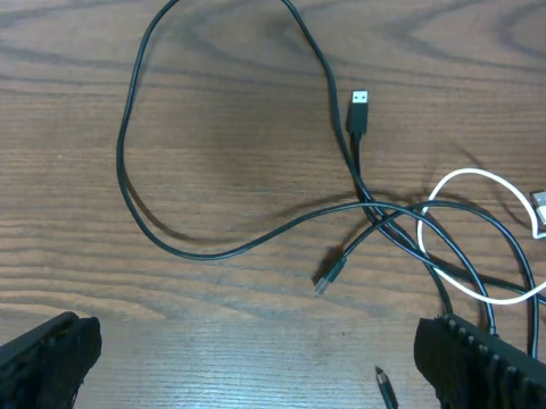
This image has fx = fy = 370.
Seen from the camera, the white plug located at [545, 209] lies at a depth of thirty-one centimetres.
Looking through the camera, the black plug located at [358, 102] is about thirty-two centimetres away.
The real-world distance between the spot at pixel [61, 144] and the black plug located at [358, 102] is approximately twenty-six centimetres.
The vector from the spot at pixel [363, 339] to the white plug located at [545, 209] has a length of eighteen centimetres.
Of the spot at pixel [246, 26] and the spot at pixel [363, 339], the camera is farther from the spot at pixel [246, 26].
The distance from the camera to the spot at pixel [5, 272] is thirty centimetres.
